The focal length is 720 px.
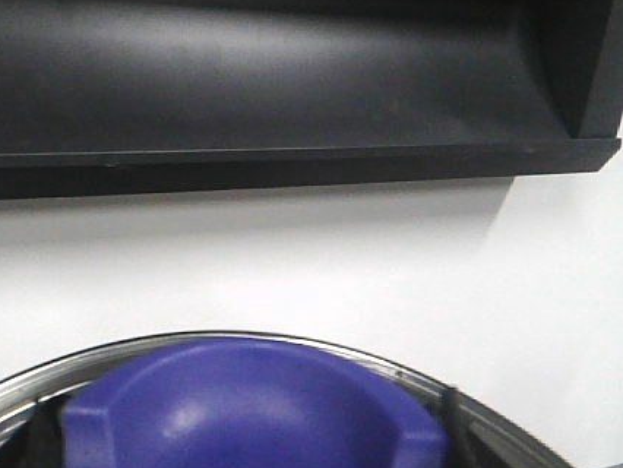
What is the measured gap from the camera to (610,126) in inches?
18.49

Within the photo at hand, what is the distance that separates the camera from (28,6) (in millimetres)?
337

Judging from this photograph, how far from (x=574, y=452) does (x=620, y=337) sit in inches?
4.49

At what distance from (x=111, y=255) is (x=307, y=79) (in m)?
0.153

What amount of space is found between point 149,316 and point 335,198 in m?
0.144

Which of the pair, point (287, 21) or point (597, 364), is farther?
point (597, 364)

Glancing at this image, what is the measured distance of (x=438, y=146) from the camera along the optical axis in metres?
0.422

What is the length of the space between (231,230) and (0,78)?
17.0 centimetres

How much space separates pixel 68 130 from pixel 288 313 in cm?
20.9

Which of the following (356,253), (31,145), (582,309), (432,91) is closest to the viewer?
(31,145)

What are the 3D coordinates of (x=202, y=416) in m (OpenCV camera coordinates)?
(-0.016, 0.026, 0.101)

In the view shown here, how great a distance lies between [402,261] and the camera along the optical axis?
518mm

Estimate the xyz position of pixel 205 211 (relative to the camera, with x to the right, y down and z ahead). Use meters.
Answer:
(-0.065, -0.014, 0.437)

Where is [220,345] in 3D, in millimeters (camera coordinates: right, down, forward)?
(-14, 17, 107)

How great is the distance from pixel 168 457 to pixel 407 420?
0.033 meters

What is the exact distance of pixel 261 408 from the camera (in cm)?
10.4

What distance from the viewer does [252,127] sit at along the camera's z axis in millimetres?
382

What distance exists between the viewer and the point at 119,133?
34.7 cm

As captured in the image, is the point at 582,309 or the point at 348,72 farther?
the point at 582,309

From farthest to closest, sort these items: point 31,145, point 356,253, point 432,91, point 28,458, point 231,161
point 356,253 > point 432,91 > point 231,161 > point 31,145 > point 28,458

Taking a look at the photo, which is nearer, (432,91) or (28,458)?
(28,458)

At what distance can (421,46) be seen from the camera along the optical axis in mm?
442

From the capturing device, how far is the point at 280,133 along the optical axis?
389mm
